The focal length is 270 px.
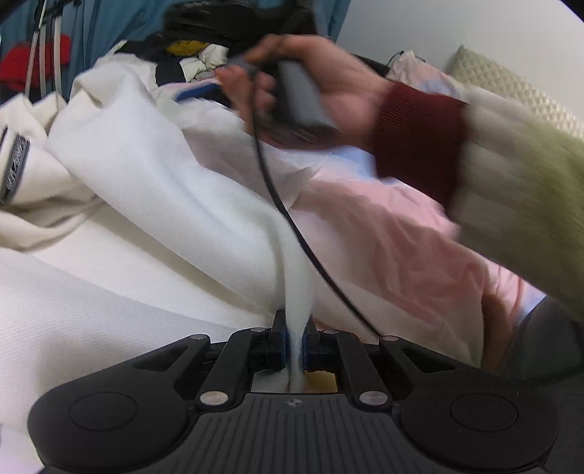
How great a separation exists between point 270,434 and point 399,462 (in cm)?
2.8

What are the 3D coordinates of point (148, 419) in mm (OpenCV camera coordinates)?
(-36, 39, 48)

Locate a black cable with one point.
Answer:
(310,253)

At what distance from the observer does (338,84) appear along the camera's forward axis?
162 mm

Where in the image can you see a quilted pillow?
[511,80]

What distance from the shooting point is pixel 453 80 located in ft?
2.77

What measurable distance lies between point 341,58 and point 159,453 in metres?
0.22

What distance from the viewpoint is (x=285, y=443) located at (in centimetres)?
4.7

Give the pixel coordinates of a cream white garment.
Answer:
[153,204]

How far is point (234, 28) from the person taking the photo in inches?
6.39

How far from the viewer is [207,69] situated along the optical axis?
2.741 feet

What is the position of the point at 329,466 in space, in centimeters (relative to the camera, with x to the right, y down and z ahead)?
(0.6, 4.1, 4.1)

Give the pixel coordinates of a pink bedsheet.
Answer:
[394,233]

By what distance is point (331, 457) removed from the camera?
0.04 metres

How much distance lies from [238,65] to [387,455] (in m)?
0.24

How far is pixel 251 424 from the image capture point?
52mm

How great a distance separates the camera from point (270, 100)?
0.531 ft
